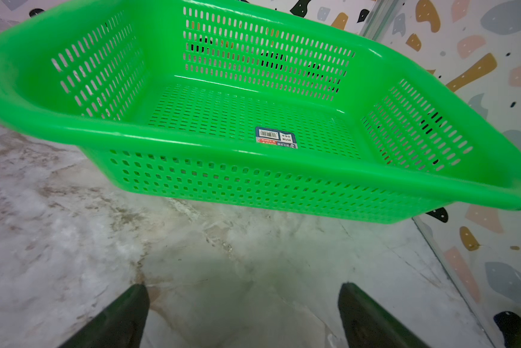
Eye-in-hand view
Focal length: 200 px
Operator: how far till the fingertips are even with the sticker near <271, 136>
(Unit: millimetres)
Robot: around 196 mm
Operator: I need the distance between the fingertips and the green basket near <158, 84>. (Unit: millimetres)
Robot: around 279 mm
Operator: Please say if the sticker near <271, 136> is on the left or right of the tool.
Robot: right
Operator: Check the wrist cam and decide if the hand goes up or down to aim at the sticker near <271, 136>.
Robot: up
